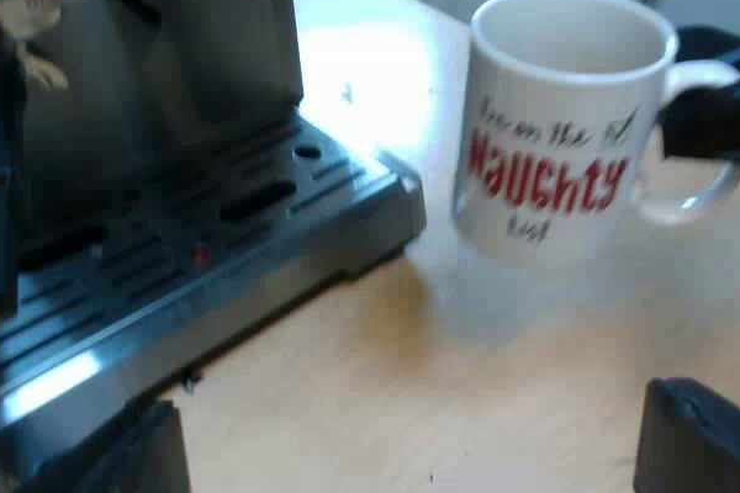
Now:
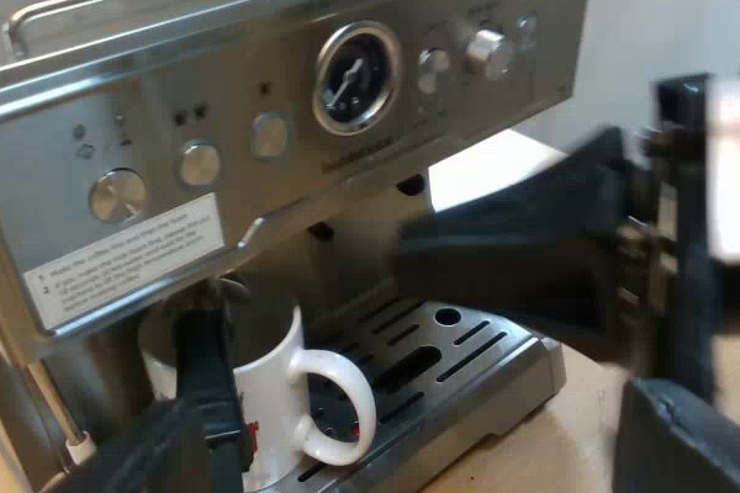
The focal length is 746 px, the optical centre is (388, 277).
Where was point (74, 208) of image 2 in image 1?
out of view
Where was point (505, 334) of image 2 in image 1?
[364, 172]
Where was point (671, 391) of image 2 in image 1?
on the gripper
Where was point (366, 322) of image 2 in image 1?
[219, 153]
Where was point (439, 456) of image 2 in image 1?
[287, 287]
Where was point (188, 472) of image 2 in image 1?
on the gripper
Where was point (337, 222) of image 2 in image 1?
[183, 33]
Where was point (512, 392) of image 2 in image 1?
[368, 229]
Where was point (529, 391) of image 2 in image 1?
[387, 230]
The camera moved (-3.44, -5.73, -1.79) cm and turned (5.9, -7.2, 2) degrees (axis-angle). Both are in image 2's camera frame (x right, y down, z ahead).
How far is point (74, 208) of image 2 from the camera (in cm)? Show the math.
Match in image 1: out of view, so can't triangulate
Depth by eye ≈ 23.7 cm
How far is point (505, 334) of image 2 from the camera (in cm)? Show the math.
Match in image 1: (364, 172)
Lens distortion: small
Corrected for the turn = (364, 172) rotated by (-5.9, 7.2, -2) degrees = (456, 249)
Parallax in y = 249 − 334 = -85 px
Pixels from centre = 249 − 277 = -28 px
Depth = (focal length × move down − pixels from centre × move ahead) / parallax = (746 × (-5.73) − (-28) × (-1.79)) / (-85) = (-4274.58 − 50.12) / (-85) = -4324.7 / (-85) = 50.9 cm
